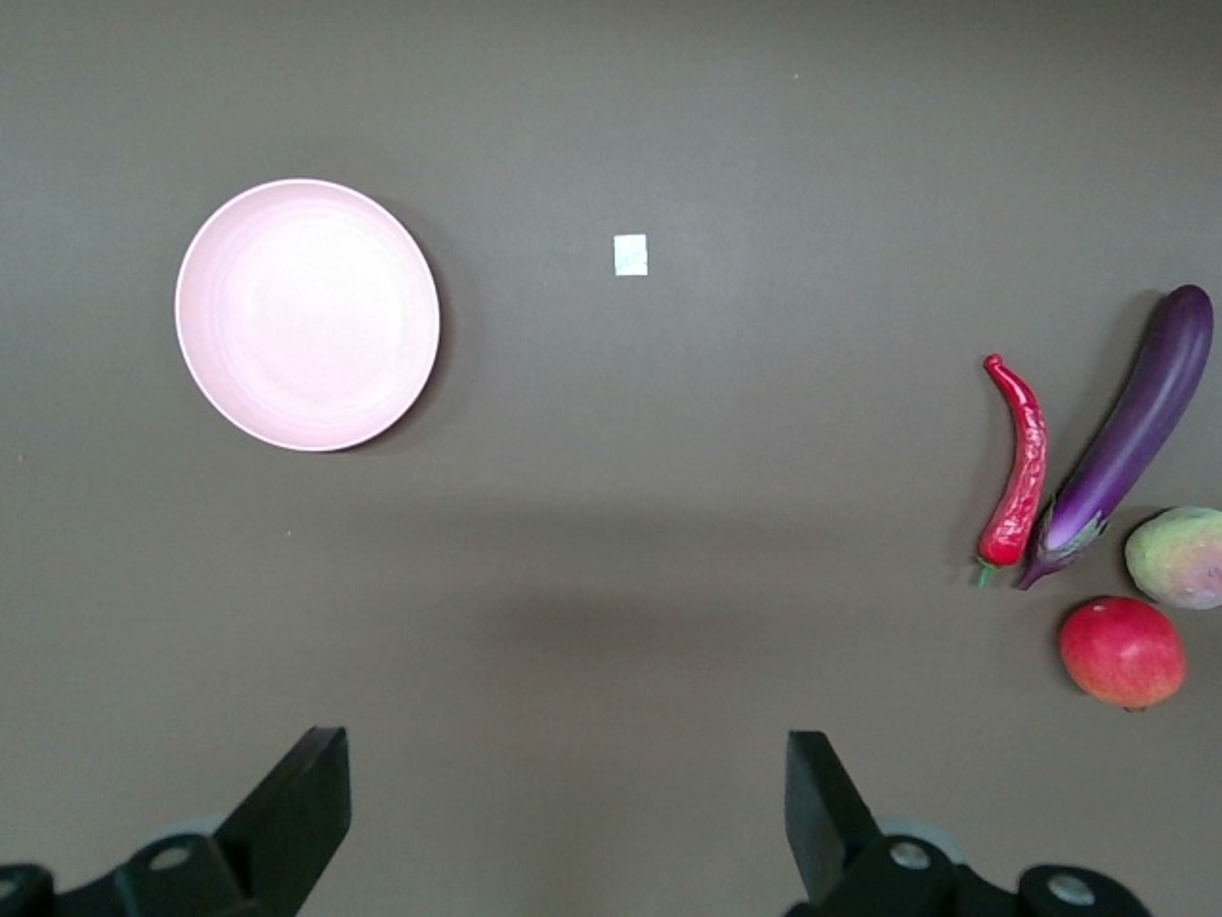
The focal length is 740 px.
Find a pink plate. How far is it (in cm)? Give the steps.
Position in the image: (308, 316)
Edge pixels: (307, 180), (307, 449)
Size in the image = 449 - 180 = 269 px
Real size: about 20.0 cm
Distance = focal length * real size / size in the image = 740 * 20.0 / 269 = 55.0 cm
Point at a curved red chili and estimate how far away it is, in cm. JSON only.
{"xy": [1003, 543], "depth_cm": 55.0}
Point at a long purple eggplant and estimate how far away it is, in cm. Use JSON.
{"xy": [1173, 354], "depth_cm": 51.3}
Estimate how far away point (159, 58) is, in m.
0.548
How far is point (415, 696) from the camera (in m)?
0.612
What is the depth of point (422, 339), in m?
0.558
